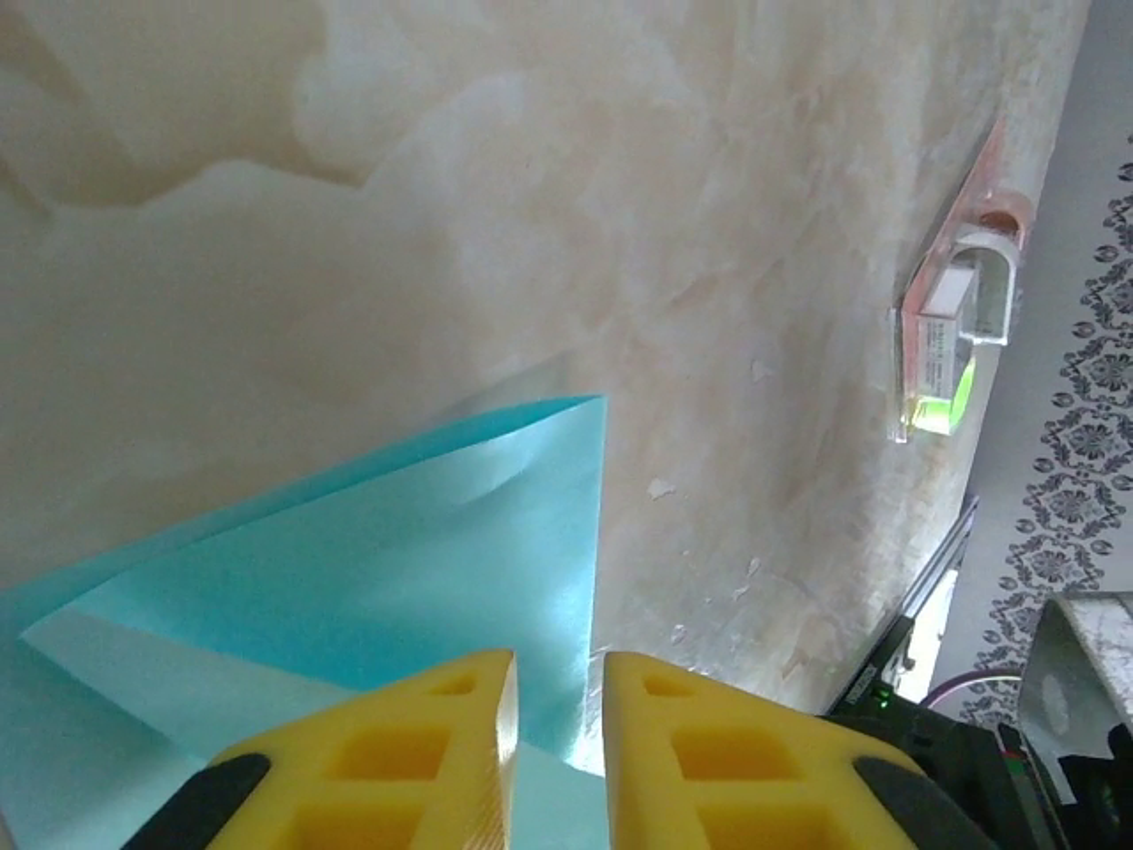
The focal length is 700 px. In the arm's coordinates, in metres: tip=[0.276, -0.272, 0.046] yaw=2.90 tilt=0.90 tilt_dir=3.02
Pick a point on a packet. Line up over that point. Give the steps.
Packet: at (956, 335)
Going straight down, the gripper lands at: (413, 603)
Gap right in the picture ≈ 0.276 m
Gap up in the picture ≈ -0.001 m
Picture right, in the arm's axes = (cos(yaw), sin(yaw)) = (cos(2.90), sin(2.90)) = (-0.971, 0.239)
Picture up, in the arm's axes = (-sin(yaw), cos(yaw)) = (-0.239, -0.971)
Move = gap right · picture right + gap up · picture up = 0.276 · (-0.971, 0.239) + (-0.001) · (-0.239, -0.971) = (-0.268, 0.067) m
Target = tip + move = (0.276, -0.272) + (-0.268, 0.067) = (0.008, -0.205) m
Length of the move = √((-0.268)² + 0.067²) = 0.276 m
Lined up to begin with (within 0.02 m)? 0.276 ≥ 0.02, so no
